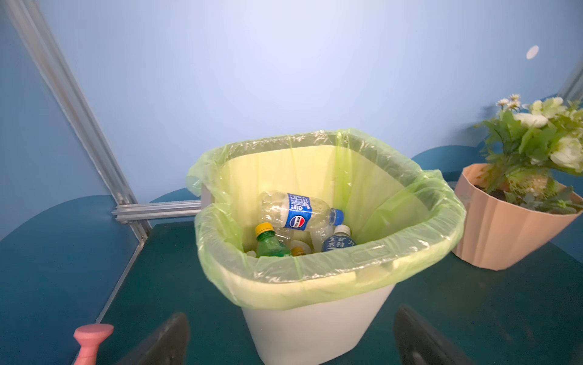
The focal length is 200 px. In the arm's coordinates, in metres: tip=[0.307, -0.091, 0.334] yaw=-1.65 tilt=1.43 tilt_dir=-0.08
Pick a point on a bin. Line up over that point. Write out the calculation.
Bin: pixel (315, 328)
Spot straight below the gripper: below the image
Gap right in the image ≈ 0.041 m
Gap up in the image ≈ 0.073 m
Image right, in the arm's axes = (cos(yaw), sin(yaw)) = (cos(-1.65), sin(-1.65)) = (-0.079, -0.997)
Image up, in the arm's axes = (-sin(yaw), cos(yaw)) = (0.997, -0.079)
Move = gap right × image right + gap up × image up = 0.041 × (-0.079, -0.997) + 0.073 × (0.997, -0.079) = (0.070, -0.047) m
Goal = tip + move = (0.307, -0.091) + (0.070, -0.047) = (0.377, -0.138) m
Distance to move = √(0.070² + (-0.047)²) = 0.084 m
Lined up to begin with (within 0.02 m)? 0.084 ≥ 0.02, so no
